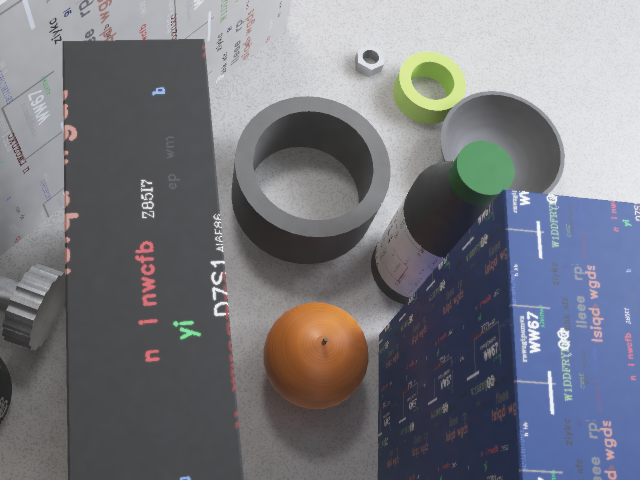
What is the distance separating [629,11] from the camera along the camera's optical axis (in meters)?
0.636

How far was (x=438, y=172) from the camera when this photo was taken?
414mm

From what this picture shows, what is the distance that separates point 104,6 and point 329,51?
8.97 inches

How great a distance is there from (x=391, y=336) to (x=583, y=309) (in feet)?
0.623

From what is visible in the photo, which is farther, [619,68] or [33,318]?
[619,68]

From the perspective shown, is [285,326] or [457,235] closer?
[457,235]

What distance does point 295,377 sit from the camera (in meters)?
0.434

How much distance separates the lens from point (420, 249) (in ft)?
1.427

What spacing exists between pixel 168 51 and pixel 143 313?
0.115 metres

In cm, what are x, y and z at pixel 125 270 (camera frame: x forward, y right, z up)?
(29.1, -7.3, -1.1)

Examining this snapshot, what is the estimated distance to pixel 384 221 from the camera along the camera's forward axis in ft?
1.748

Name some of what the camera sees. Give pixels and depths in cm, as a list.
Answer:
- bottle [438,216]: 41.0 cm

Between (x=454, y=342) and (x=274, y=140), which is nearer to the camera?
(x=454, y=342)

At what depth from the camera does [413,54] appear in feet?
1.929

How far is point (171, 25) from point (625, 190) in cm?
34.5

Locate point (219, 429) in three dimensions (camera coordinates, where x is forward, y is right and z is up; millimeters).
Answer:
(275, -35, -67)

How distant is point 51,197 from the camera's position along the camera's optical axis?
481 millimetres

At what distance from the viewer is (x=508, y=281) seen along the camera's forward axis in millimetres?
287
